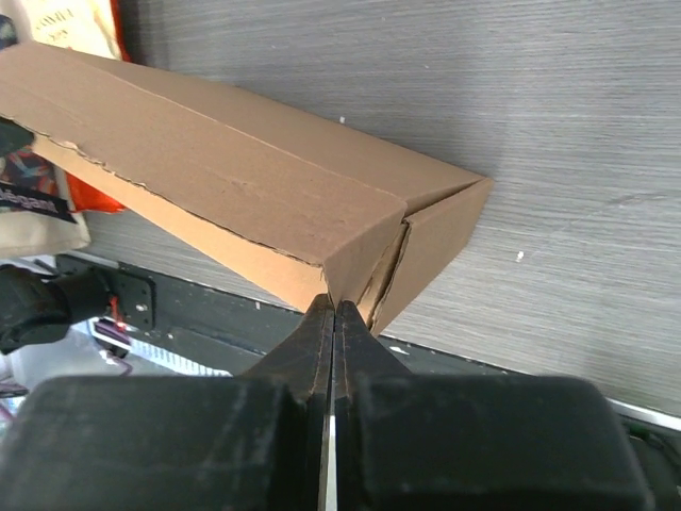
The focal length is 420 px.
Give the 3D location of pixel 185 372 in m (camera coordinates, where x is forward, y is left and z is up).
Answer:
(0.527, 0.199, -0.148)

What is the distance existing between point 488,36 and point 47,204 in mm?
513

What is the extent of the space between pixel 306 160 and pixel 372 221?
0.05 m

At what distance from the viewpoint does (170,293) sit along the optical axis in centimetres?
50.9

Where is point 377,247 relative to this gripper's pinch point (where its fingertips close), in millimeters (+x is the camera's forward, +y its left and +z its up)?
(12, -16, 21)

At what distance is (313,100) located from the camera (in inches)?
14.54

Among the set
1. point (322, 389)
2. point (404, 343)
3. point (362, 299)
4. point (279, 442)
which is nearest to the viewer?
point (279, 442)

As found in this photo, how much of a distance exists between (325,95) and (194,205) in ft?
0.78

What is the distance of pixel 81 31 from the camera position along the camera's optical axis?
0.41 meters

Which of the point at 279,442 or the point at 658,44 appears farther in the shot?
the point at 658,44

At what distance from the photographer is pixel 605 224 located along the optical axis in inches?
11.42

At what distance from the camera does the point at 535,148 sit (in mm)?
300

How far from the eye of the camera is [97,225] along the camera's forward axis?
0.55 metres

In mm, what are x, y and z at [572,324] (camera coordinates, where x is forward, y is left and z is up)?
(314, -175, -52)

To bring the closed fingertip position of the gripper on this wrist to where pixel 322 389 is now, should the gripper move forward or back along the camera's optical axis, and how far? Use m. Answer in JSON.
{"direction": "back", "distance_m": 0.075}

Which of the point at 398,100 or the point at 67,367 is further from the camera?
the point at 67,367

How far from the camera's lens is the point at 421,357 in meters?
0.38

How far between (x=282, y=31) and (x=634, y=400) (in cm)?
41.4

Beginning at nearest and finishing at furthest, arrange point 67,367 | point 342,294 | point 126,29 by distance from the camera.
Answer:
point 342,294 < point 126,29 < point 67,367

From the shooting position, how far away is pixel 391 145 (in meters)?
0.33

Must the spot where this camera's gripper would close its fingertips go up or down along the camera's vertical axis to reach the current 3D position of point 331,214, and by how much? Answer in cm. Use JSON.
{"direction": "up", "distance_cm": 3.3}

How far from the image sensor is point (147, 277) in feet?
1.71

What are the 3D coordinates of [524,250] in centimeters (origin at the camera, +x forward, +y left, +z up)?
(31.8, -13.9, 0.3)

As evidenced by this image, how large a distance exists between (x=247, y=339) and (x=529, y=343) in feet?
0.95

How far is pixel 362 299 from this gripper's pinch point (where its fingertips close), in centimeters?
2.5

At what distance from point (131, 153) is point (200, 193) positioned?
51 mm

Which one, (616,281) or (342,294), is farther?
(616,281)
